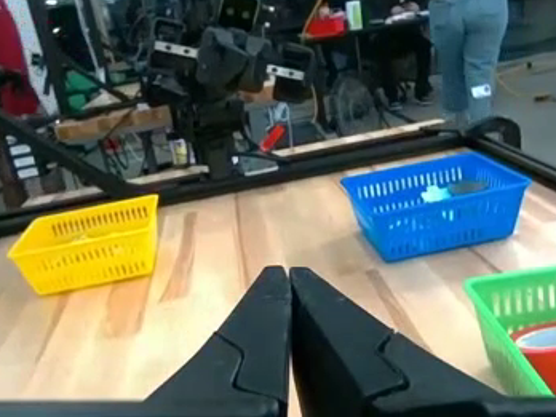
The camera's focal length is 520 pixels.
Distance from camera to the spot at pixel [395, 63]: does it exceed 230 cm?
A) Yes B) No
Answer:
A
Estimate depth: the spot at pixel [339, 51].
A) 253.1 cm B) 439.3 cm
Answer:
B
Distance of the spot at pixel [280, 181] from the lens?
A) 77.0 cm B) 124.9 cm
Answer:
A
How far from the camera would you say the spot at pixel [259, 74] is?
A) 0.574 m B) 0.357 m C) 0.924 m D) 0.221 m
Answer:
A
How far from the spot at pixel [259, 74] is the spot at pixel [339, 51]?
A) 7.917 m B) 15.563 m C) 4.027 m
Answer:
C
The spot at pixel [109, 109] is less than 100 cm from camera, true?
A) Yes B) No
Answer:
B
